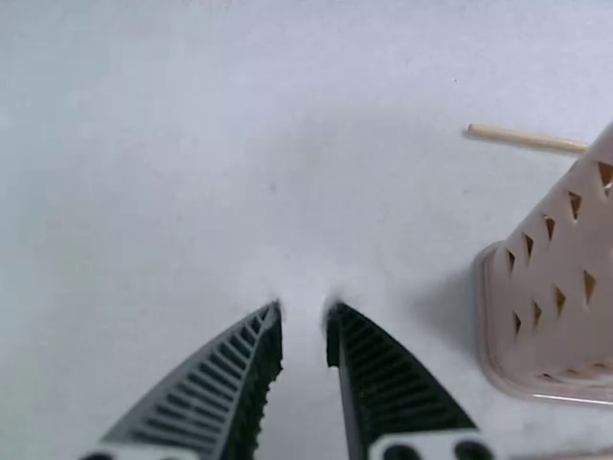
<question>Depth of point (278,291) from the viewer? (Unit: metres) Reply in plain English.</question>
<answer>The distance from the camera to point (278,291) is 0.206m.</answer>
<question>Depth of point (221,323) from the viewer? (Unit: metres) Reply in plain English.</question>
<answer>The distance from the camera to point (221,323) is 0.200m.</answer>
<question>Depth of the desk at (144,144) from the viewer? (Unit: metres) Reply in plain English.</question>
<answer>The distance from the camera to the desk at (144,144) is 0.229m.</answer>
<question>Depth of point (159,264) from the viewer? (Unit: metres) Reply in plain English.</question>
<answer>The distance from the camera to point (159,264) is 0.205m.</answer>
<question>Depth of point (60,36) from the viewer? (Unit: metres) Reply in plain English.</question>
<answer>The distance from the camera to point (60,36) is 0.251m.</answer>
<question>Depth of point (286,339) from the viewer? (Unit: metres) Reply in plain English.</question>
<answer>The distance from the camera to point (286,339) is 0.199m.</answer>
